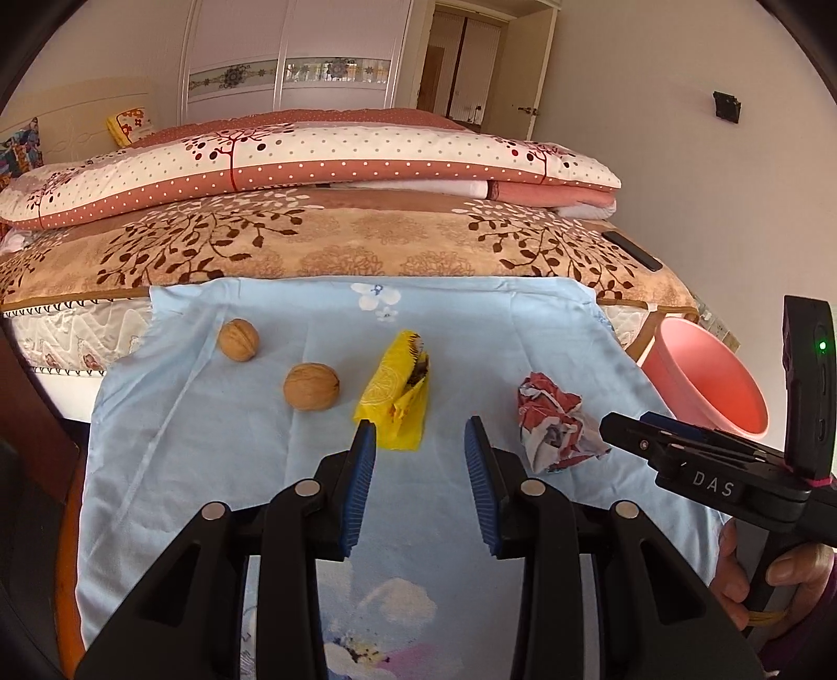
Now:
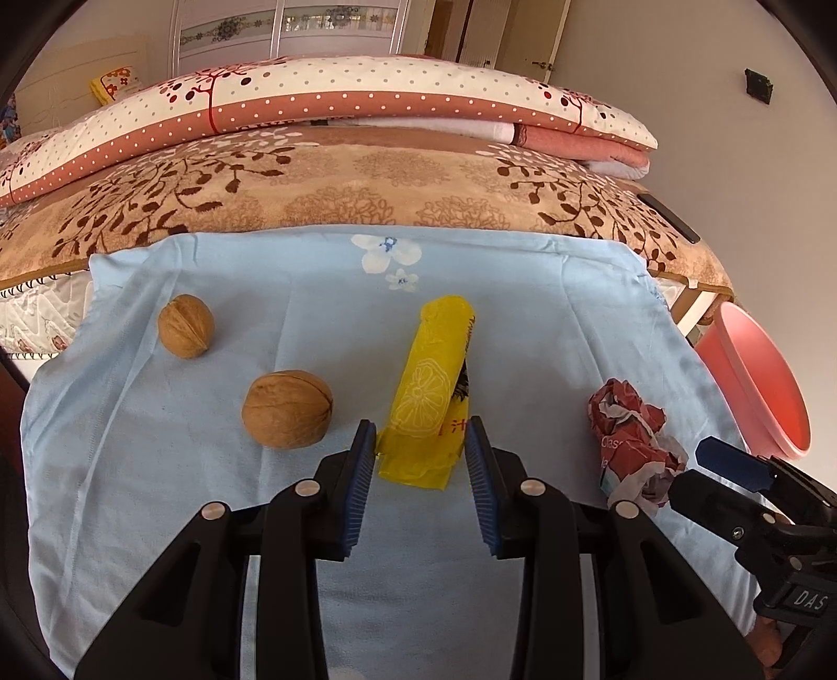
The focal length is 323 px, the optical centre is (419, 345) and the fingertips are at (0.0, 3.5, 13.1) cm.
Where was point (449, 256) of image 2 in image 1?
[421, 297]
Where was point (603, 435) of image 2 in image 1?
[522, 408]
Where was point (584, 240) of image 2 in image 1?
[534, 279]
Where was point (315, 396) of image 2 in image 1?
[331, 376]
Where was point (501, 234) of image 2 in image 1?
[462, 279]
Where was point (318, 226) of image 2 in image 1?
[327, 276]
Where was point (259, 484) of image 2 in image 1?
[290, 436]
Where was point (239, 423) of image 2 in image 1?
[278, 399]
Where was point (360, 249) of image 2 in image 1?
[357, 293]
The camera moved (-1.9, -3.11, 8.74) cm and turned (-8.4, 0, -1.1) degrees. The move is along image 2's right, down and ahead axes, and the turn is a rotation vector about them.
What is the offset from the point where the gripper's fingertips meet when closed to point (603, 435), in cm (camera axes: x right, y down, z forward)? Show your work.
In image 1: (522, 408)
Lens distortion: too large to triangulate
Depth by eye ≈ 13.9 cm
Right of the camera ≈ 9.3 cm
Down from the camera ≈ 4.6 cm
Offset = (right, down, depth) - fingertips = (9.3, 4.6, 13.9) - (0.0, 3.5, 13.1) = (9.3, 1.1, 0.8) cm
Between the fingers? no
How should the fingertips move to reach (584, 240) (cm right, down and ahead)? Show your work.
In image 1: (534, 279)
Lens distortion: too large to triangulate
Depth by eye ≈ 28.4 cm
Right of the camera ≈ 16.7 cm
Down from the camera ≈ -10.6 cm
Offset = (right, down, depth) - fingertips = (16.7, -10.6, 28.4) - (0.0, 3.5, 13.1) = (16.7, -14.1, 15.3) cm
Between the fingers? no
